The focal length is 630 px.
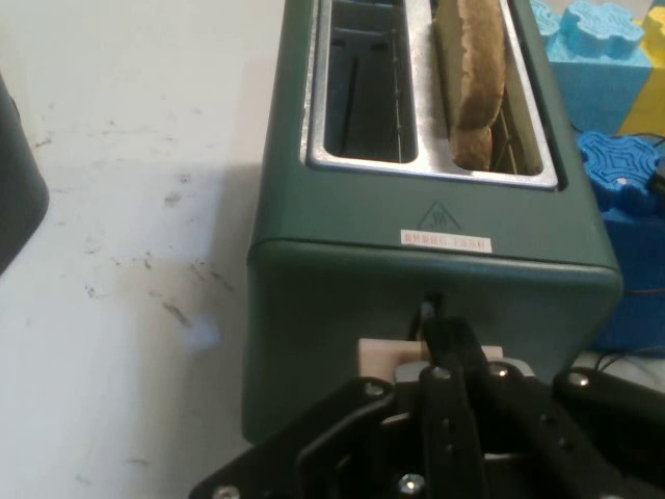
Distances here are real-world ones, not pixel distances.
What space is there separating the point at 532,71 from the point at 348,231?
0.438 feet

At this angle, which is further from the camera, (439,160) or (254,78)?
(254,78)

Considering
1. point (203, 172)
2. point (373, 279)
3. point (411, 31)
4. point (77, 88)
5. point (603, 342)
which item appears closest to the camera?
point (373, 279)

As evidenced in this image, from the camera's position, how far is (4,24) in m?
0.527

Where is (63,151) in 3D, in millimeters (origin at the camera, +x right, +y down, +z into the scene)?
(-186, -67, 438)

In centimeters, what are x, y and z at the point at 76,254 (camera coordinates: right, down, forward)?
(-15.5, 0.3, 38.2)

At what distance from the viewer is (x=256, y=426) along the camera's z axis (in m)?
0.295

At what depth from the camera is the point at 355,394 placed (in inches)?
5.27

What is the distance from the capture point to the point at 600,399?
0.133 meters

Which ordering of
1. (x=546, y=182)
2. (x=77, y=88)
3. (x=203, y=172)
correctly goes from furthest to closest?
(x=77, y=88), (x=203, y=172), (x=546, y=182)

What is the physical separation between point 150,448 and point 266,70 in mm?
330

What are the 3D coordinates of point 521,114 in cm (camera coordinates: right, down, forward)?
(7.8, -5.6, 26.4)

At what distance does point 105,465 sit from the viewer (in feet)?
0.994

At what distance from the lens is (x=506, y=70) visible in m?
0.286

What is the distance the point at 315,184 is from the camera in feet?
0.719

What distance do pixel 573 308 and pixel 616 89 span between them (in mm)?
1023

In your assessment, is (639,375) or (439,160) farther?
(639,375)

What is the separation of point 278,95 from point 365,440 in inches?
6.61

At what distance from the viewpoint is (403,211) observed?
0.215 m

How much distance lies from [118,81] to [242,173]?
0.138 meters

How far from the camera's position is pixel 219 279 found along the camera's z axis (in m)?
0.381

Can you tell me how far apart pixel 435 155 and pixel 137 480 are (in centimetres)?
20.6
